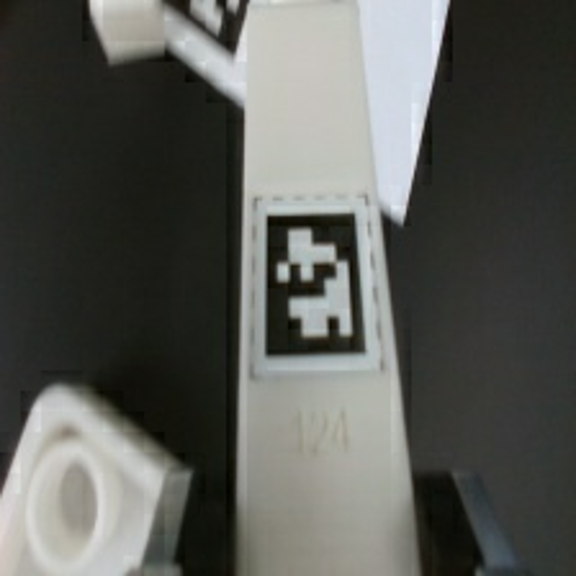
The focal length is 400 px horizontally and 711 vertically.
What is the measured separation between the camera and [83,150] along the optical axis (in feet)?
0.721

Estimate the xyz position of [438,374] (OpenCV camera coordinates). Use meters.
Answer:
(0.083, 0.029, 0.232)

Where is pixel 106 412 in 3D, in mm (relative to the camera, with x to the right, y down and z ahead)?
(-92, 36, 203)

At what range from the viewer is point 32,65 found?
22.1 centimetres

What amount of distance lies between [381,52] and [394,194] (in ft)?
0.164

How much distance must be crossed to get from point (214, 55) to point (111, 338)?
104 millimetres

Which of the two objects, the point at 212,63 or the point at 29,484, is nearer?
the point at 29,484

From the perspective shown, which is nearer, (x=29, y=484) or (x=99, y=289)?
(x=29, y=484)

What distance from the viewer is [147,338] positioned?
0.214m

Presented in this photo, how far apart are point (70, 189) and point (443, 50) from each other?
0.220m

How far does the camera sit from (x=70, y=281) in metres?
0.212

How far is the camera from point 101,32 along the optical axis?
207 mm

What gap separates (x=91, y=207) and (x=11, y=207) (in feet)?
0.130

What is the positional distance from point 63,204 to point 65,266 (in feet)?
0.062

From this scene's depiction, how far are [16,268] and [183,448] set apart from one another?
3.95 inches

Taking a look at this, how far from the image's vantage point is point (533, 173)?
0.824 ft

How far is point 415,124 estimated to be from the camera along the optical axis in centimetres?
24.4

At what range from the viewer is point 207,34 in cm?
23.3

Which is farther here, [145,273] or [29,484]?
[145,273]

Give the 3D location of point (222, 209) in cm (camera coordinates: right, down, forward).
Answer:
(-3.9, -2.3, 22.6)

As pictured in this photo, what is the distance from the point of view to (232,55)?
0.768ft

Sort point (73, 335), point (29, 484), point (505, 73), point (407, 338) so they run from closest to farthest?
1. point (29, 484)
2. point (73, 335)
3. point (407, 338)
4. point (505, 73)

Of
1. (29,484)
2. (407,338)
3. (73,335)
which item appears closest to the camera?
(29,484)
